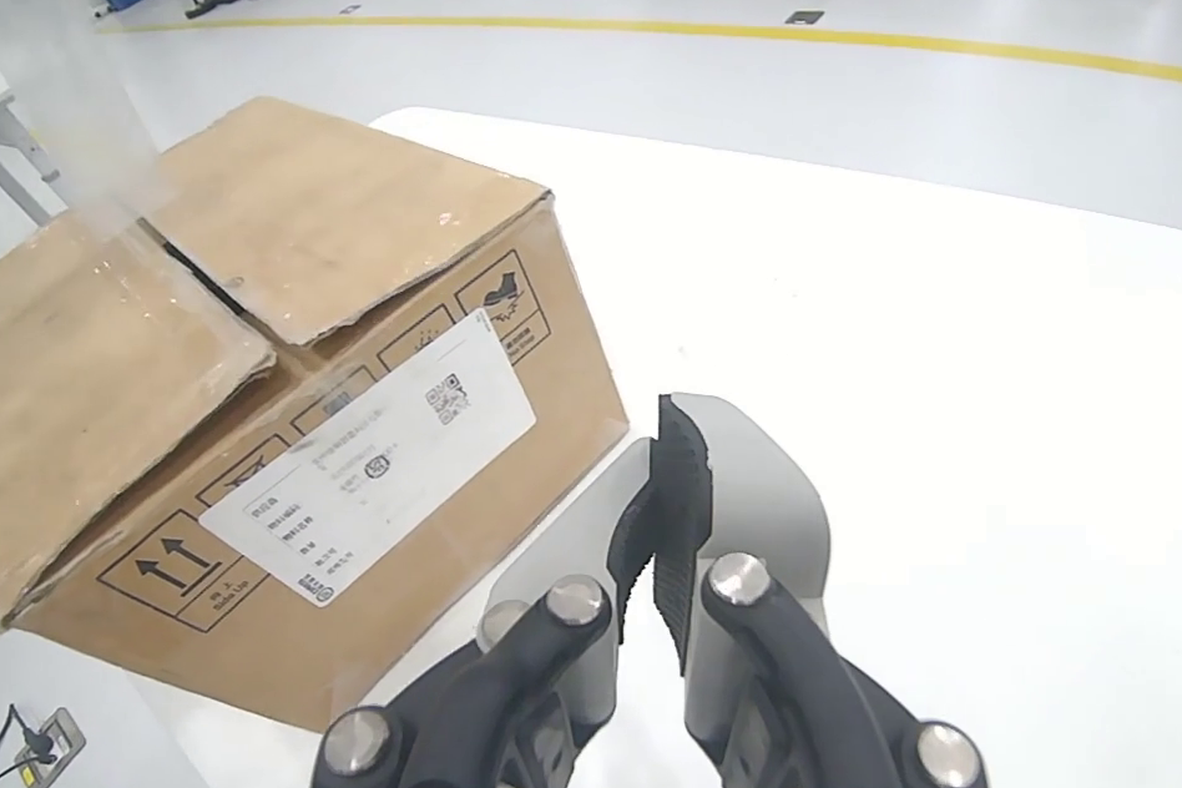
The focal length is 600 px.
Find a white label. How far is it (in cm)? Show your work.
Pixel: (367, 455)
Opposite edges: (258, 564), (514, 372)
Apparent size = sqrt((514 - 258)**2 + (564 - 372)**2) = 320 px
True size ~ 12.7 cm
Distance from the camera = focal length * true size / apparent size = 600 * 12.7 / 320 = 23.8 cm
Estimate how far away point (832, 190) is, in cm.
47.2
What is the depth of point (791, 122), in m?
1.671
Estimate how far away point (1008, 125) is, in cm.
149.1
